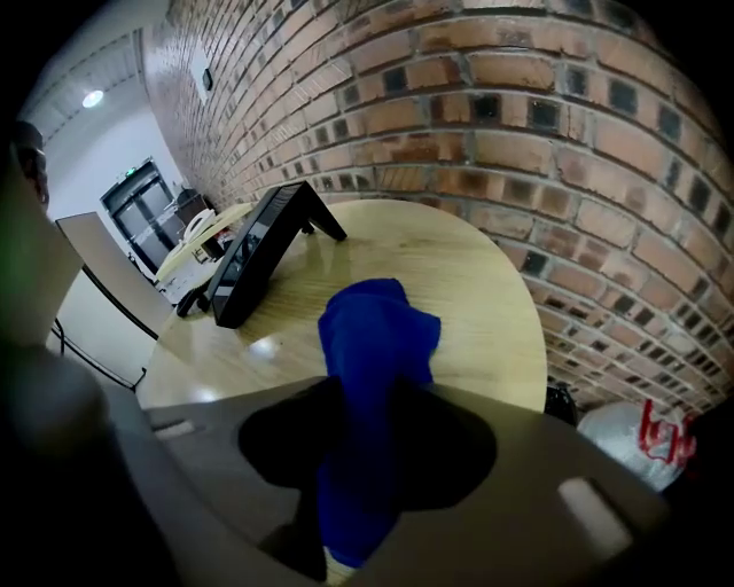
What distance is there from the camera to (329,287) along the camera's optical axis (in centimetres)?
19.1

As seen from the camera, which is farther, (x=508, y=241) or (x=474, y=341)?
(x=508, y=241)

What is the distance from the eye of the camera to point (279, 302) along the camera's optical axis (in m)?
0.193

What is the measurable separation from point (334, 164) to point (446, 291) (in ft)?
1.380

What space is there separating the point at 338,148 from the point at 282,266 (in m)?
0.312

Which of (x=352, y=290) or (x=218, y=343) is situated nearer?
(x=352, y=290)

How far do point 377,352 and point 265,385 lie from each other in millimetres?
105

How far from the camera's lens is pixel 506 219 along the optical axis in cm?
23.6

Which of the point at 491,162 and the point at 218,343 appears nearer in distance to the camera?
the point at 218,343

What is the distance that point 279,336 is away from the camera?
0.158 meters

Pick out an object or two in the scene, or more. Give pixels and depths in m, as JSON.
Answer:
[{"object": "cloth", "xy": [376, 334], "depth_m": 0.111}]

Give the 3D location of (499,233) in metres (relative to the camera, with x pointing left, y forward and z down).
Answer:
(-0.233, 0.259, -0.107)

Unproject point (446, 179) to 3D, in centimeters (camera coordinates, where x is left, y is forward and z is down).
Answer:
(-13.5, 25.7, -19.9)

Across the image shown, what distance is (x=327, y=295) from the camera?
18.3cm

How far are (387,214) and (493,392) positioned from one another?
0.293m

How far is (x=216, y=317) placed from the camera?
0.516ft

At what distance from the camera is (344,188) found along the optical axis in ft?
1.355

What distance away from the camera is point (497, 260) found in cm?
16.5
